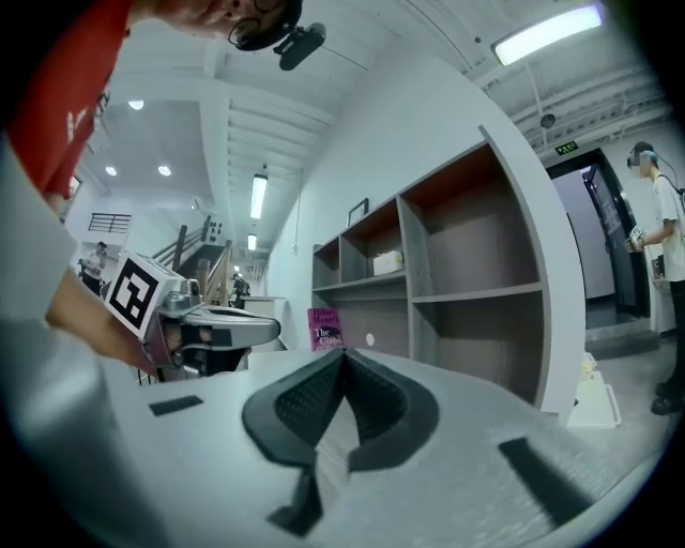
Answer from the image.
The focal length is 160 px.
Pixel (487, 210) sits 30.2 centimetres from the camera.
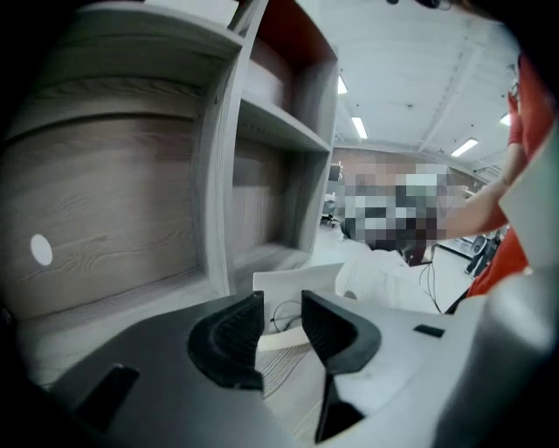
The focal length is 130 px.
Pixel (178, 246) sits 20.9 centimetres from the camera.
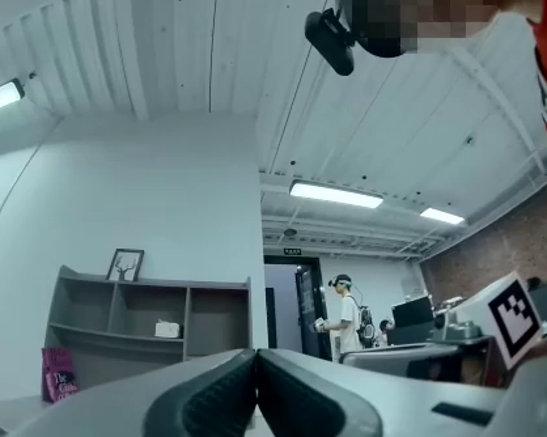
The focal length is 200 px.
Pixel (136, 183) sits 107.9 centimetres from the camera.
